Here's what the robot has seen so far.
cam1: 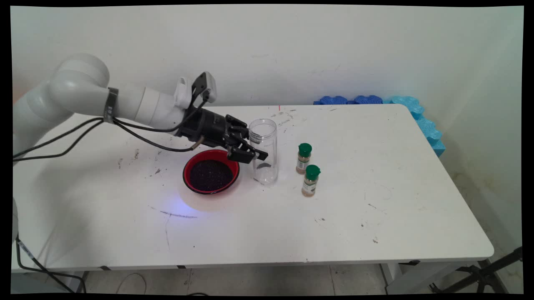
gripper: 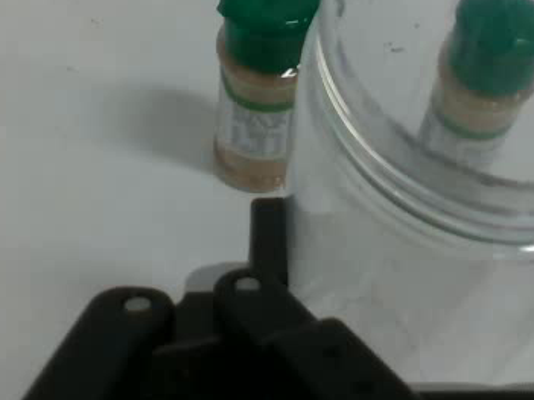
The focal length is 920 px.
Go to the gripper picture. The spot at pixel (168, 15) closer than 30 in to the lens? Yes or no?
yes
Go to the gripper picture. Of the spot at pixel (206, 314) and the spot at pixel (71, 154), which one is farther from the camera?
the spot at pixel (71, 154)
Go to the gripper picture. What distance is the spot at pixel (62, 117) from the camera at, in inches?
15.5 in
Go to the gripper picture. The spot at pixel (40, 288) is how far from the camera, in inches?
13.9 in
